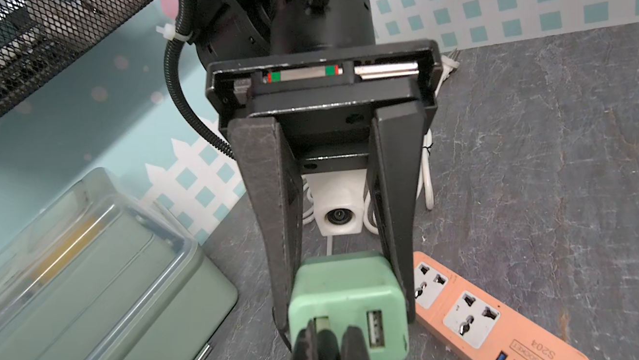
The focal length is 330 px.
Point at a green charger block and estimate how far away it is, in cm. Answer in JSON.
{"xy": [348, 315], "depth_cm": 10.9}
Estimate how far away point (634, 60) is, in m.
0.392
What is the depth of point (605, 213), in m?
0.296
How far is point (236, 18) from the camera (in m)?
0.197
